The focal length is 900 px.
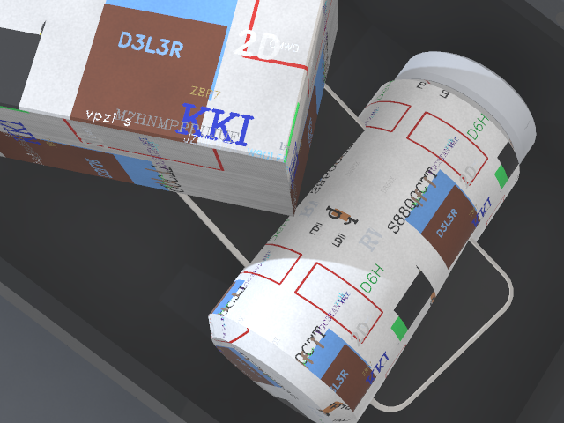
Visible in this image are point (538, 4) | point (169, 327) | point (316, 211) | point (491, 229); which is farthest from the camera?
point (538, 4)

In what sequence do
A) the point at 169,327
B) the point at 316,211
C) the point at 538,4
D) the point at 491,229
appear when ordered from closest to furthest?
the point at 316,211 < the point at 169,327 < the point at 491,229 < the point at 538,4

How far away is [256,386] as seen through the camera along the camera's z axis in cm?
36.0

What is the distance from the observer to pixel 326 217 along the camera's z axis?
1.048 feet

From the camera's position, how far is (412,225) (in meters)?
0.317

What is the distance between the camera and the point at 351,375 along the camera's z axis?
1.001 ft

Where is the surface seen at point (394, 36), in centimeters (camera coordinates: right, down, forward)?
(5.1, -7.9, 40.5)

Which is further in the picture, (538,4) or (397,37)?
(538,4)

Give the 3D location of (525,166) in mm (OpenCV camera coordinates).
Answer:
(110, -21, 405)

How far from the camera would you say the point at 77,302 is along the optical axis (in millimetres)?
355

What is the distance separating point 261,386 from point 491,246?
0.120 metres

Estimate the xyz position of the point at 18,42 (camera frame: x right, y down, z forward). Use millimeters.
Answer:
(-81, -52, 277)

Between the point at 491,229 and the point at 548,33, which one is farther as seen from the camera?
the point at 491,229

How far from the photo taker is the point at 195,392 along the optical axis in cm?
35.5

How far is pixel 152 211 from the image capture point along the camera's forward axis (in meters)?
0.369

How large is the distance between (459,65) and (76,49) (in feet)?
0.483

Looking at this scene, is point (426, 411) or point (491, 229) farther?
point (491, 229)

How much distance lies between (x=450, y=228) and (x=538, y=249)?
89 millimetres

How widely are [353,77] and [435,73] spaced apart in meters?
0.063

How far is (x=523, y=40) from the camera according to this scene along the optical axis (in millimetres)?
351

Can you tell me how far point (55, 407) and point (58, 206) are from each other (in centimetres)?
8.0

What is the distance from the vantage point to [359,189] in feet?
1.055

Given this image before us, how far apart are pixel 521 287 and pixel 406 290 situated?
0.097 metres
